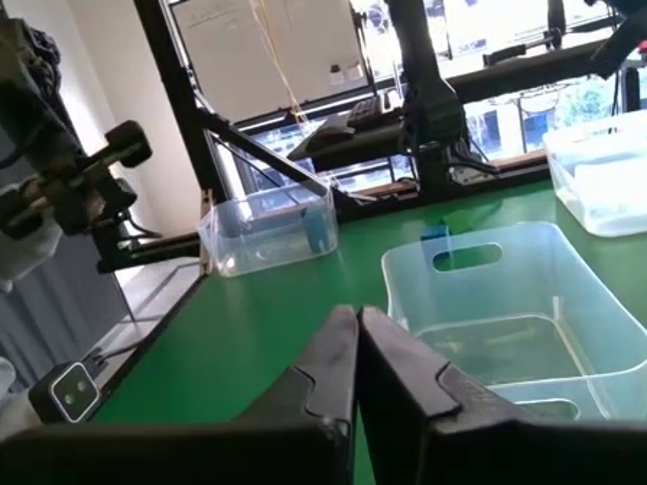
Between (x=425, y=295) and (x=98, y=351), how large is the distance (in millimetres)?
2532

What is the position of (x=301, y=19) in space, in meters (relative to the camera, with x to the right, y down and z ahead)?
(-0.143, -1.411, 2.984)

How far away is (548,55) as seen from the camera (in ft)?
3.22

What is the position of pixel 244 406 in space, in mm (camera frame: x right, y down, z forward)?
(-66, 137, 391)

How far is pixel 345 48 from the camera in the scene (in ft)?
9.97

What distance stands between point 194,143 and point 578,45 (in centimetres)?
79.6

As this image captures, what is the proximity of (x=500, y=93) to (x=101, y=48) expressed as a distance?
299.0 centimetres

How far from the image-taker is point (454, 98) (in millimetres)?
699

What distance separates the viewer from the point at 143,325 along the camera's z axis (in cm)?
272.3

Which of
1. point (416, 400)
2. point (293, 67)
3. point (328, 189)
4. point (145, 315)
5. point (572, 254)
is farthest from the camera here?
point (293, 67)

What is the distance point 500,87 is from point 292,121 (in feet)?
7.67

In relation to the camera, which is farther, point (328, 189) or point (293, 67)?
point (293, 67)

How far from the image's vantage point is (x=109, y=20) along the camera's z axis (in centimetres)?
307.1

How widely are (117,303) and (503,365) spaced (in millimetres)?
2788

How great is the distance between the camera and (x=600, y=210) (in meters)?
0.49

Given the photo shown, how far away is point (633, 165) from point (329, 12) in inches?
112.52

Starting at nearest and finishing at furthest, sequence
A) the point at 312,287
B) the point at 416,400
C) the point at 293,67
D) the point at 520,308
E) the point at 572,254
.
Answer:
the point at 416,400 → the point at 572,254 → the point at 520,308 → the point at 312,287 → the point at 293,67

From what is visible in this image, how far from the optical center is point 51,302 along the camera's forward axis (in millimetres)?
2316

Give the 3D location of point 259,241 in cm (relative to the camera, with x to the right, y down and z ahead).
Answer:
(-9.0, -0.1, 65.7)

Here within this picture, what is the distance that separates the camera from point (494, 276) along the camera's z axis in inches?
15.67

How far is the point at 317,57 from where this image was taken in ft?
10.06

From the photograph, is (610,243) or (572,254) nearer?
(572,254)

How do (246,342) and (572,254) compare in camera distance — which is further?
(246,342)
